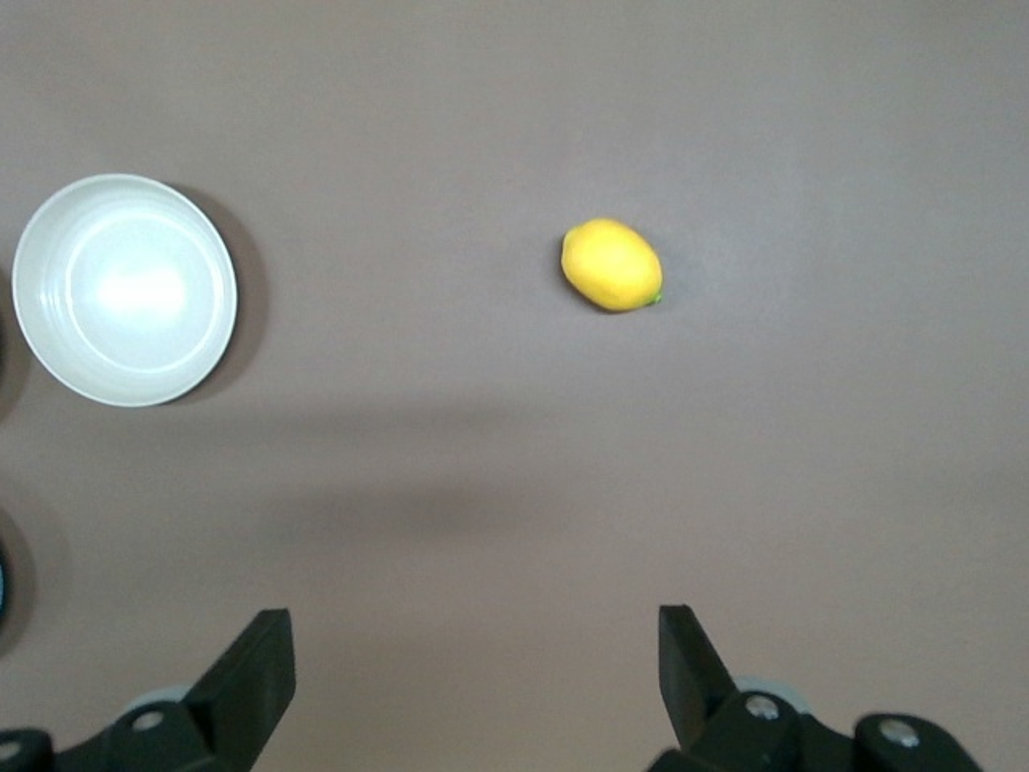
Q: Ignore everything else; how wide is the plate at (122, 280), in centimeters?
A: 19.4 centimeters
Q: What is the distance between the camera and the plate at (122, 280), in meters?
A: 0.549 meters
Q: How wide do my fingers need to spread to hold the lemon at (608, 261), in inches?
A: 3.1 inches
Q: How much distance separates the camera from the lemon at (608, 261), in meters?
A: 0.490 meters
